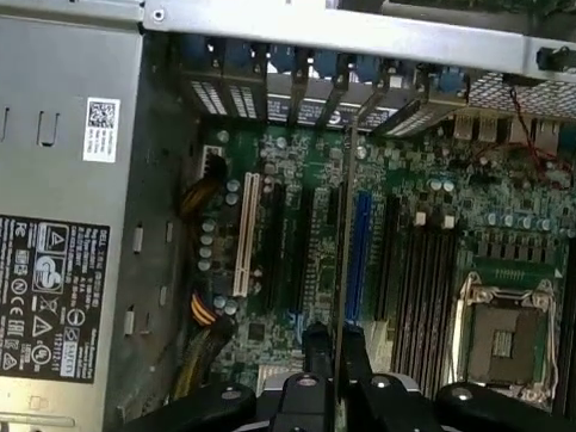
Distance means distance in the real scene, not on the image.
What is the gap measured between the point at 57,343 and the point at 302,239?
0.606 ft

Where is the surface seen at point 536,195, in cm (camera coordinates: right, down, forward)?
(18.6, -1.6, 34.7)

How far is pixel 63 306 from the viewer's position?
0.189 meters

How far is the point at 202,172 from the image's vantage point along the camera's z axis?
1.037 ft

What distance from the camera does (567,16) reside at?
0.328 meters

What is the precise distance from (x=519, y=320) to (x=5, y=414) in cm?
32.4

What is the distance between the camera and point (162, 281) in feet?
0.912

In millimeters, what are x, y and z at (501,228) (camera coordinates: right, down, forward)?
(159, 9, 345)

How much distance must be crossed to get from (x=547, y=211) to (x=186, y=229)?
267 millimetres

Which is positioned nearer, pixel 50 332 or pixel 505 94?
pixel 50 332

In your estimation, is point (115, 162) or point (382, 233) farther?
point (382, 233)

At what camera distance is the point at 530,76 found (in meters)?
0.194

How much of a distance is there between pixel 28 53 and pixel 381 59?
0.492 ft

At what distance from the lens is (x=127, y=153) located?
0.191 meters

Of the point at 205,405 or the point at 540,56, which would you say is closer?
the point at 205,405

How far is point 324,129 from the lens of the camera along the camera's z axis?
13.36 inches

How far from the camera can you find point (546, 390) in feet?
1.131
